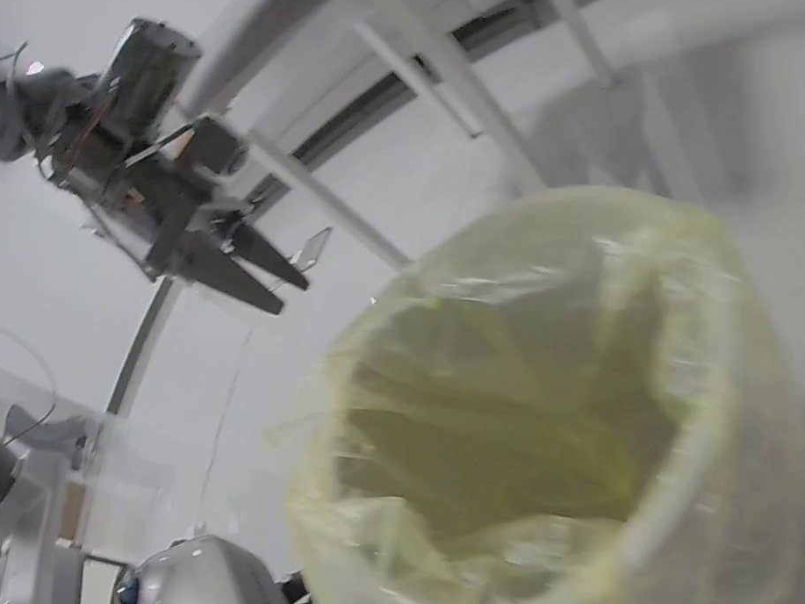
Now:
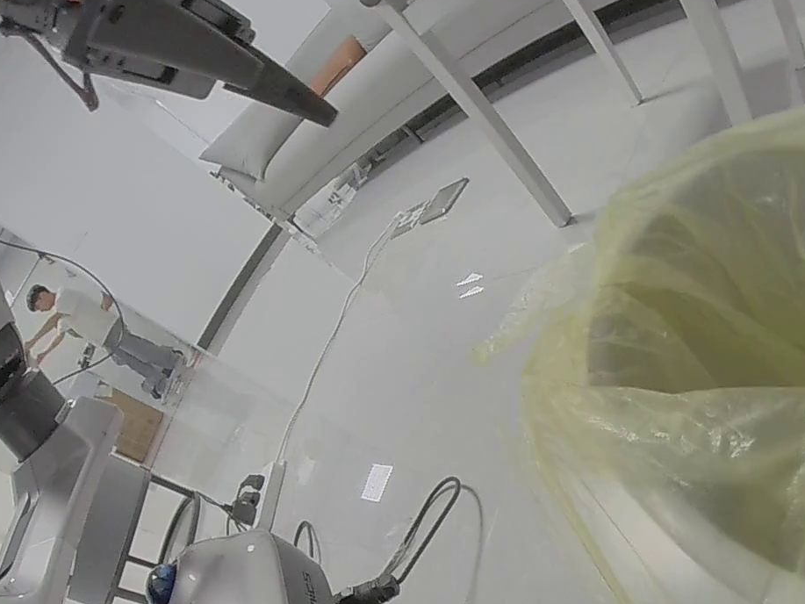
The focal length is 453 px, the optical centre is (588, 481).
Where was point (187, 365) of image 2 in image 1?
[99, 433]
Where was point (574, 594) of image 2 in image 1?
hidden
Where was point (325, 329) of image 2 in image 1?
[221, 388]
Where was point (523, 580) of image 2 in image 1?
hidden
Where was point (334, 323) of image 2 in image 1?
[228, 381]
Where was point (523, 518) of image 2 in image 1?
hidden
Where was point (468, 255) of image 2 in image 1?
[333, 306]
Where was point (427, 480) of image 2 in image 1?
hidden
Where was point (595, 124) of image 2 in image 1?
[435, 161]
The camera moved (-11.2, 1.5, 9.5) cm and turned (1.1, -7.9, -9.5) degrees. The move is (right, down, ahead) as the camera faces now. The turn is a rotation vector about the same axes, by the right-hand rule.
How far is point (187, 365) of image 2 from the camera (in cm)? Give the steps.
In image 1: (99, 433)
Lens distortion: too large to triangulate
Depth by eye ~ 273.4 cm
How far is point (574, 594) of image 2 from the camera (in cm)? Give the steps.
In image 1: hidden, so can't triangulate
Depth by eye ~ 40.7 cm
